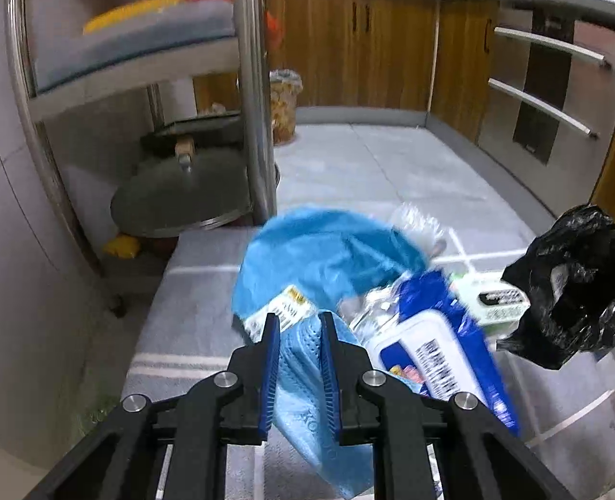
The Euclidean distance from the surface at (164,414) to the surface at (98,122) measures 0.706 meters.
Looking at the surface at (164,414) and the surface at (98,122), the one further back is the surface at (98,122).
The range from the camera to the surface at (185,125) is 0.793 meters.
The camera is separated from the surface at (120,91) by 0.267 meters.
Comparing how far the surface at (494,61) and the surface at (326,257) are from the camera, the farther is the surface at (494,61).
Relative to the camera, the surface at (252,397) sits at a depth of 0.069 meters.
